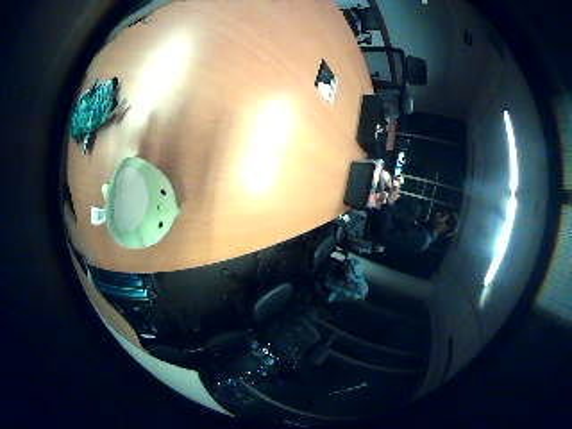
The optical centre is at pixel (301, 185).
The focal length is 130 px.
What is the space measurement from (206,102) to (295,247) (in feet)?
7.14

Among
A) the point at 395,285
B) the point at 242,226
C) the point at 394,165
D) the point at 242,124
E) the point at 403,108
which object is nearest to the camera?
the point at 242,124

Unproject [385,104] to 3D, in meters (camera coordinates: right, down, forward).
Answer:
(1.649, -1.522, 2.114)

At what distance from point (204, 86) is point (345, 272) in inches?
80.70

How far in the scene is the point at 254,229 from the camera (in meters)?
0.39

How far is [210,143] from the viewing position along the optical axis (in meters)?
0.24

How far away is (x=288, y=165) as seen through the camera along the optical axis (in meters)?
0.44

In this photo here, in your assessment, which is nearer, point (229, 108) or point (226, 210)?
point (229, 108)

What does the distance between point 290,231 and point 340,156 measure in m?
0.51

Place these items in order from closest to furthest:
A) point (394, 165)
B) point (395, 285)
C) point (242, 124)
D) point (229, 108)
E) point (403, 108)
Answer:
point (229, 108) → point (242, 124) → point (394, 165) → point (403, 108) → point (395, 285)

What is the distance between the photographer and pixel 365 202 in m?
1.07

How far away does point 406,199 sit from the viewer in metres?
3.92

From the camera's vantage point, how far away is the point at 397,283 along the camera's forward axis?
2155 millimetres

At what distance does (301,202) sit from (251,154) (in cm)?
30.5

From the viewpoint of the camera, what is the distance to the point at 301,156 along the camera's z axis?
48.4 centimetres

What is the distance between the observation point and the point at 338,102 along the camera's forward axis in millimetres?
613

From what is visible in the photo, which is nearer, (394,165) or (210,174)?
(210,174)

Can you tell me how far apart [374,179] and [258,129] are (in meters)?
1.06

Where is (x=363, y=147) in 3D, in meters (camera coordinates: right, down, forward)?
(0.537, -0.297, 1.066)

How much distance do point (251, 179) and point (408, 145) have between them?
551.5cm

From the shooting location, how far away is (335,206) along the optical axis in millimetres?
883

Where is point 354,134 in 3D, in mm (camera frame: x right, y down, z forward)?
(387, -340, 897)

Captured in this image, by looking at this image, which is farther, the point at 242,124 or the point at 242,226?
the point at 242,226
